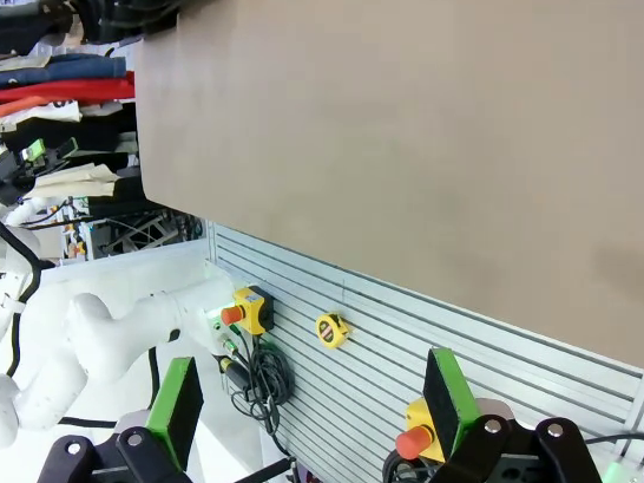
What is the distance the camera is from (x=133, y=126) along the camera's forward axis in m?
1.754

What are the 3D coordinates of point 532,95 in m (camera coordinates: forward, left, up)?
(0.278, -0.156, 0.107)

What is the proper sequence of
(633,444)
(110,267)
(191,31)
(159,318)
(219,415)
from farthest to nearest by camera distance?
(110,267) > (219,415) > (159,318) > (191,31) > (633,444)

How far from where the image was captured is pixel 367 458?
0.740 m

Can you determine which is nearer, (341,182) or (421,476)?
(341,182)

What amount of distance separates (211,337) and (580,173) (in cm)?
86.4

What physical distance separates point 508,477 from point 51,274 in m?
2.036

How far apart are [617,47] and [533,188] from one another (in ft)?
0.409

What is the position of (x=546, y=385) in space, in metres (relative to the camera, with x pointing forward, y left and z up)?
(0.443, -0.268, -0.170)

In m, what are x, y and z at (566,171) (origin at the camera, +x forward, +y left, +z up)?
(0.271, -0.176, 0.049)

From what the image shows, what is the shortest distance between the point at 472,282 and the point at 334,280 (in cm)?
38.3

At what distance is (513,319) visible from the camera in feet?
1.078

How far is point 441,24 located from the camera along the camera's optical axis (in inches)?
12.67

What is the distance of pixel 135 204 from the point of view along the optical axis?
8.176 feet

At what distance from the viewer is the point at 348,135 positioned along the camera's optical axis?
43.7 cm

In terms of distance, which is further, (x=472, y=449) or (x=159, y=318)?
(x=159, y=318)

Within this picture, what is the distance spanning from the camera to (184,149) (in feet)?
2.527

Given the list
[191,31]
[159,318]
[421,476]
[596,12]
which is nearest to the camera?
[596,12]

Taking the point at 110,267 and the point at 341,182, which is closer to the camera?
the point at 341,182

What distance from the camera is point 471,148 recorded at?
0.331 metres

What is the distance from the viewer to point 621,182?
0.240 m

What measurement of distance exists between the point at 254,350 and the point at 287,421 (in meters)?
0.192

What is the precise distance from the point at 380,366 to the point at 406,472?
0.610ft
